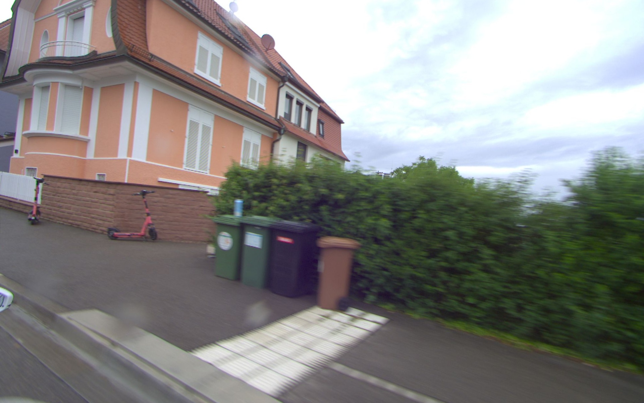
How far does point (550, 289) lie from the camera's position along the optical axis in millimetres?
4131

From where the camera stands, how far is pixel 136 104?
39.1 ft

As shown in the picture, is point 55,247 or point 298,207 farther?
point 55,247

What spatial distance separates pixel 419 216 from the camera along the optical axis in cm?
470

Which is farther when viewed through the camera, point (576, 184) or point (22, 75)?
point (22, 75)

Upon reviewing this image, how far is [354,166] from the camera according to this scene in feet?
17.6

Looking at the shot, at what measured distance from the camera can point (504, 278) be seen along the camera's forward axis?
4384 millimetres

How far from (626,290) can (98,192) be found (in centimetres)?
1110

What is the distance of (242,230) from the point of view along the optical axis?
5.29 m

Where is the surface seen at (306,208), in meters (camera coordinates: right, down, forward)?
(-0.29, -0.03, 5.52)

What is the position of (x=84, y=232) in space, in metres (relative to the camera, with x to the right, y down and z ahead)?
(-6.36, 0.58, 8.82)

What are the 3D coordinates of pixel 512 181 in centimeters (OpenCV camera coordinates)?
(266, -39, 466)

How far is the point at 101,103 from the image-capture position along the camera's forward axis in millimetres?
12787

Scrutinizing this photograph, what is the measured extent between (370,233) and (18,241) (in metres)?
7.31

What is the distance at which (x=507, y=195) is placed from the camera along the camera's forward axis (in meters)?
4.50

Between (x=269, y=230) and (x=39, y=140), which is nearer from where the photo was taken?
(x=269, y=230)

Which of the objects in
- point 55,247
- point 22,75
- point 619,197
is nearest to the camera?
point 619,197

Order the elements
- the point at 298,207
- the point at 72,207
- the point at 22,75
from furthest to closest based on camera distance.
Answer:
the point at 22,75
the point at 72,207
the point at 298,207

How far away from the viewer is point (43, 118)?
43.7ft

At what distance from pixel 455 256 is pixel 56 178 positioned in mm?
11604

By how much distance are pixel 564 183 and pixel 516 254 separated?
1.30 m

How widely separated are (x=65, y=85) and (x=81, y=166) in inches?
122

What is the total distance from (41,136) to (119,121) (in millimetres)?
3512
